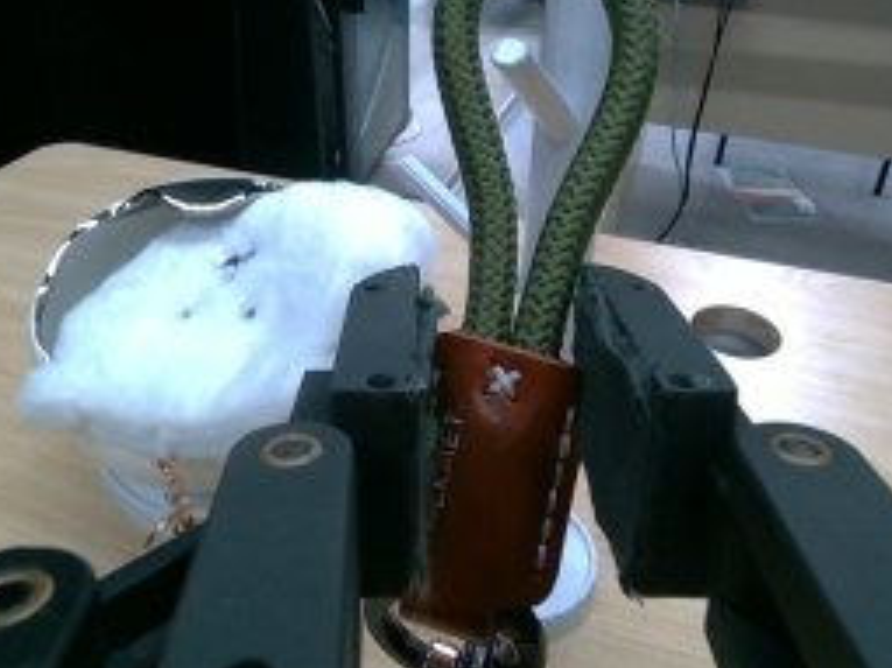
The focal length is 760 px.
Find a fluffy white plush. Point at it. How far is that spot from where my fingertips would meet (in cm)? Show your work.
Where the fingertips would meet: pixel (499, 334), depth ≈ 11.2 cm
Fluffy white plush: pixel (187, 351), depth ≈ 25.1 cm
Forward = object depth − fingertip depth = 25.1 − 11.2 = 13.9 cm
Right of the fingertips ≈ -9.2 cm
Down from the fingertips ≈ 1.4 cm
Straight-line distance = √(forward² + right² + down²) = √(13.9² + (-9.2)² + 1.4²) = 16.7 cm
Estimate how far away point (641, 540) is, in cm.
7.7
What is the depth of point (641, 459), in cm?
7.5
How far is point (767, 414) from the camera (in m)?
0.375
